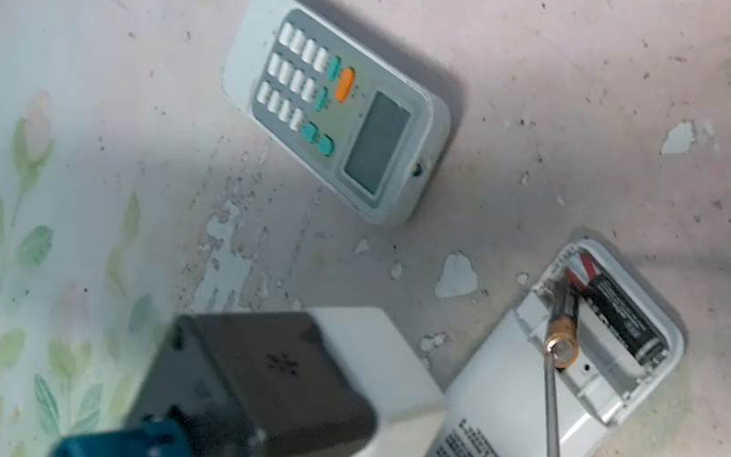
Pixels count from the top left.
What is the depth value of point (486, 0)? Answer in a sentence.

The distance from the camera to point (486, 0) is 25.4 cm.

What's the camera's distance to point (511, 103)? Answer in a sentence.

From the lens, point (511, 103) is about 23.9 cm away.

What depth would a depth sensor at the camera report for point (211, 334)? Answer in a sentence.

From the look of it, point (211, 334) is 11.4 cm from the camera.

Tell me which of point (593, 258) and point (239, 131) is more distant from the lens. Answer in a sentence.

Between point (593, 258) and point (239, 131), the more distant from the lens is point (239, 131).

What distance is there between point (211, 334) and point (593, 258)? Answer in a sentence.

From point (211, 334) to point (593, 258) it is 12.9 cm.

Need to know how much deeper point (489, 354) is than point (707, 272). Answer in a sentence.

Relative to point (707, 272), point (489, 354) is further back by 4.4 cm.

